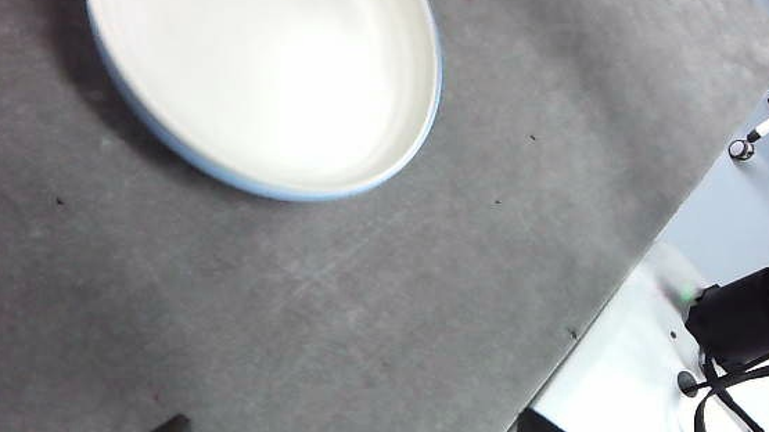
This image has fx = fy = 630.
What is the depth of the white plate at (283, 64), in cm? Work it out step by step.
Physical size ≈ 20.4 cm
Edge pixels: (111, 72), (439, 72)
Size in pixels = 439 − 111 = 328 px
Distance from the camera = focal length × physical size ÷ size in pixels = 630 × 20.4 ÷ 328 = 39.2 cm
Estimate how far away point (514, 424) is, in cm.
38.7
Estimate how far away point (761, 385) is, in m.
0.500
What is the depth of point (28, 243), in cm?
30.0
